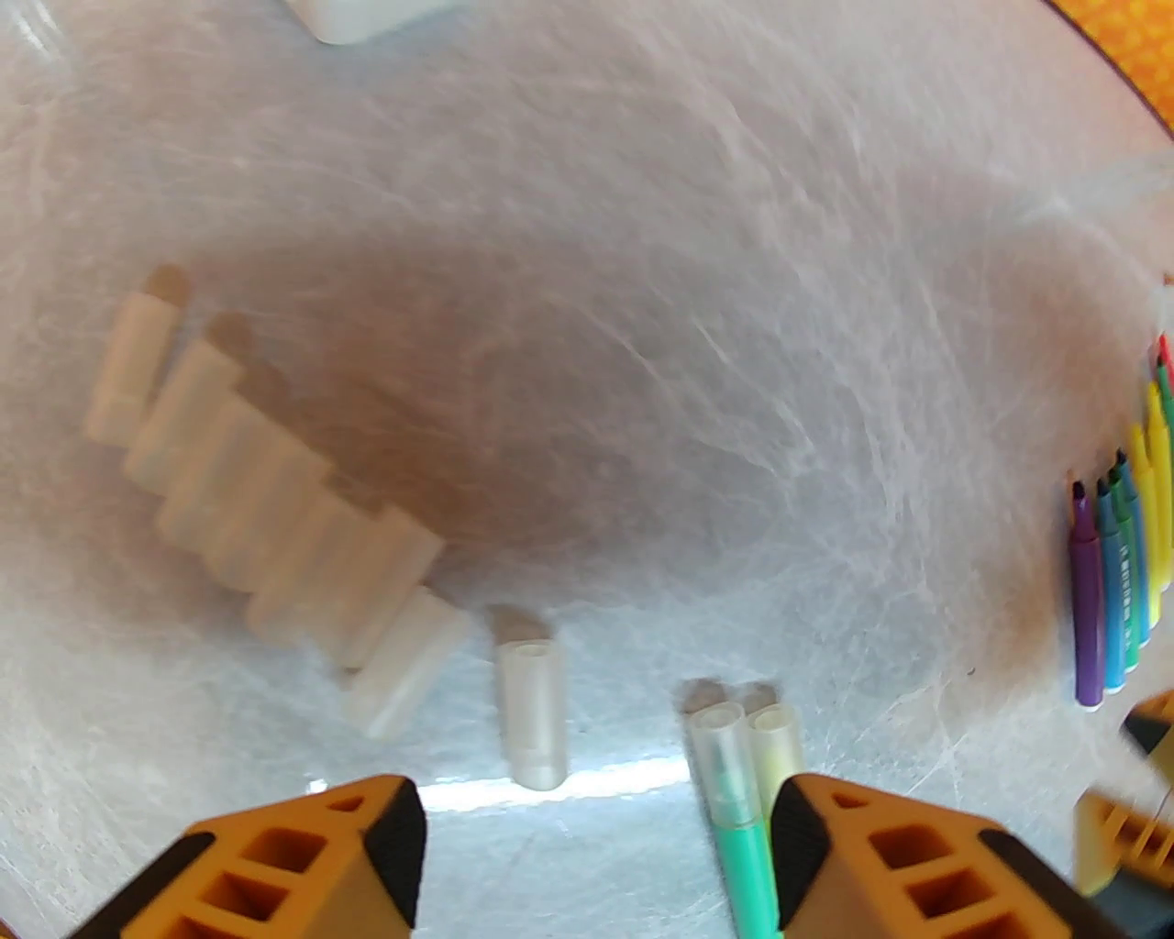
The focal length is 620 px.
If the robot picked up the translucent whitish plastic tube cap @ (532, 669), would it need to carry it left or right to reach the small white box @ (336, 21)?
Left
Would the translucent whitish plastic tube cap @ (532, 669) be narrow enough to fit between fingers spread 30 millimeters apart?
Yep
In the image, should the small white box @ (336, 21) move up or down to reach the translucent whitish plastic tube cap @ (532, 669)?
Down
